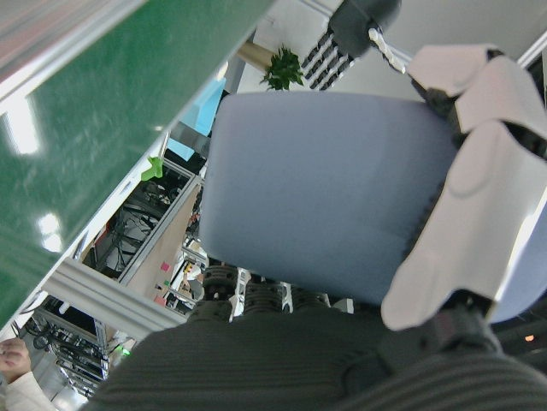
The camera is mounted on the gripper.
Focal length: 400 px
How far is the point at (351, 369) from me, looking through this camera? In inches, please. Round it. approximately 3 inches
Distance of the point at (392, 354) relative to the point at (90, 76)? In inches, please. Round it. approximately 13 inches
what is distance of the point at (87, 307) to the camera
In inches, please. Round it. approximately 25 inches
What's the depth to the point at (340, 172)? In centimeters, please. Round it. approximately 12 centimeters
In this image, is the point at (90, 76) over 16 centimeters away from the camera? yes
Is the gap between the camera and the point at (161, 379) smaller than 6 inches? yes
